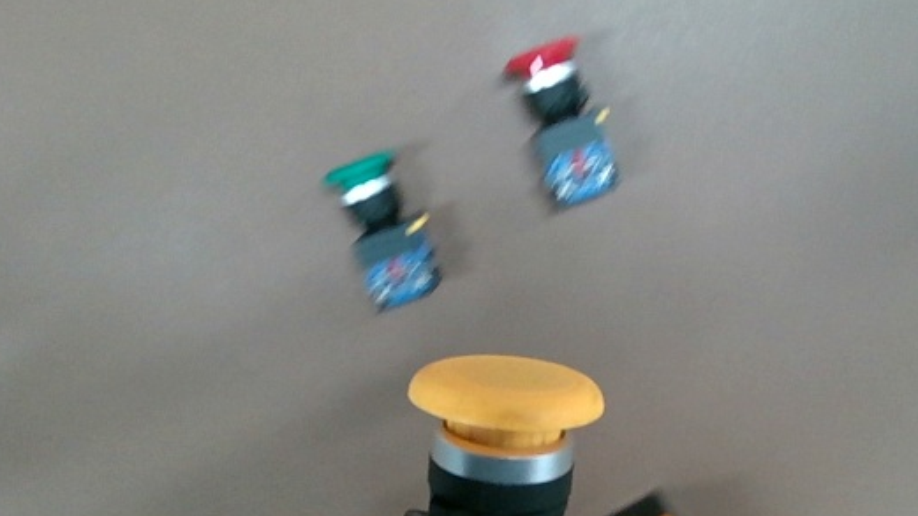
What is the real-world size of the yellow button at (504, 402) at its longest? Roughly 40 millimetres.
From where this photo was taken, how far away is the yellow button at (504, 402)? Roughly 135 millimetres.
